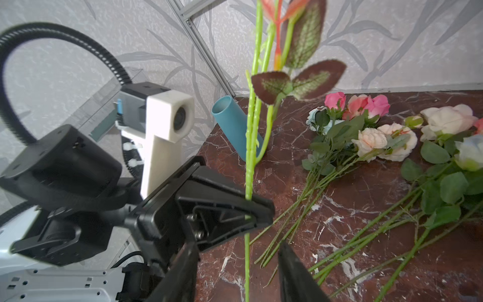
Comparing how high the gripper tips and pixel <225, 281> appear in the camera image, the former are higher.
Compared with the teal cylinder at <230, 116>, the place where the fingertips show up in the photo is lower.
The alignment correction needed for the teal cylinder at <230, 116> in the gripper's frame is 0.3 in to the left and 1.6 in down.
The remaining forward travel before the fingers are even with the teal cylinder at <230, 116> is 15.5 in.
